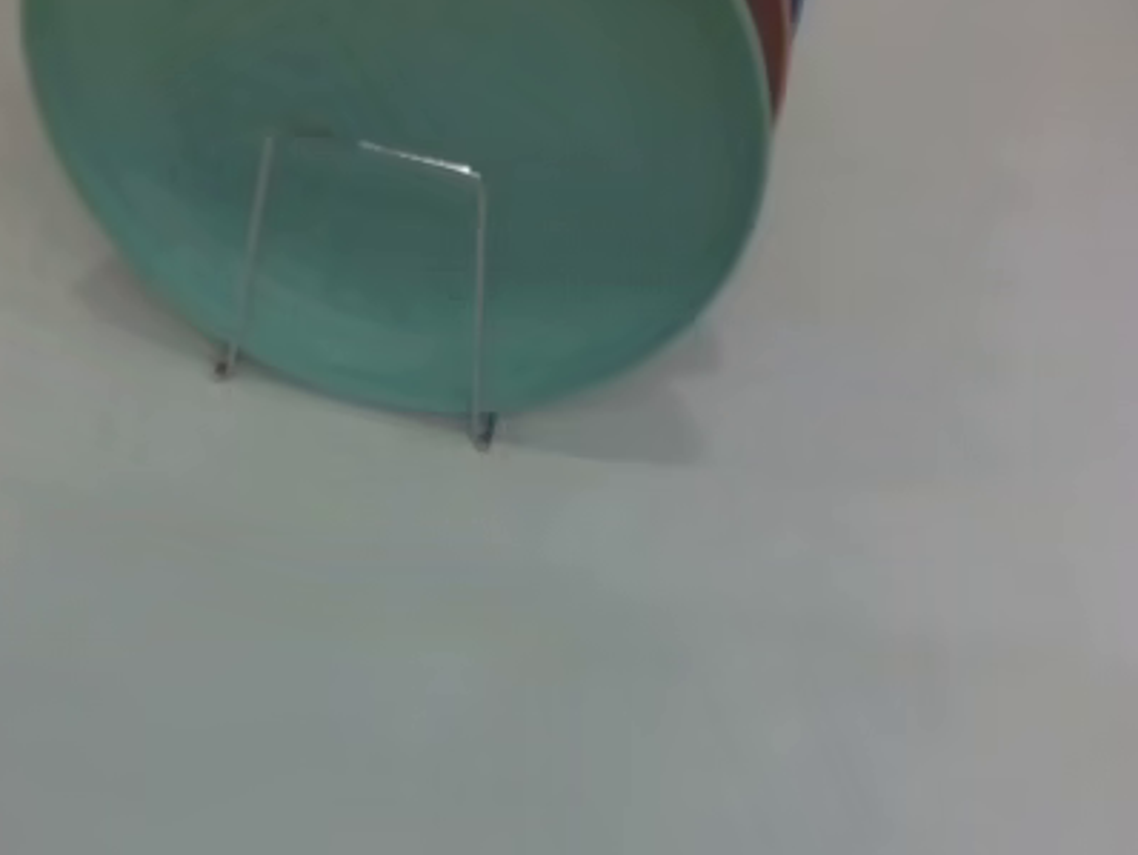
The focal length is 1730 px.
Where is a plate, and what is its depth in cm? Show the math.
Location: (387, 72)
Endpoints: (84, 201), (759, 201)
Size in the image = 759 - 84 = 675 px
Real size ~ 20.3 cm
Distance = focal length * real size / size in the image = 1730 * 20.3 / 675 = 52.0 cm
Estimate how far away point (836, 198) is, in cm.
59.6
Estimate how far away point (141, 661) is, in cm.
49.2
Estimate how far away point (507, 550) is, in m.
0.517
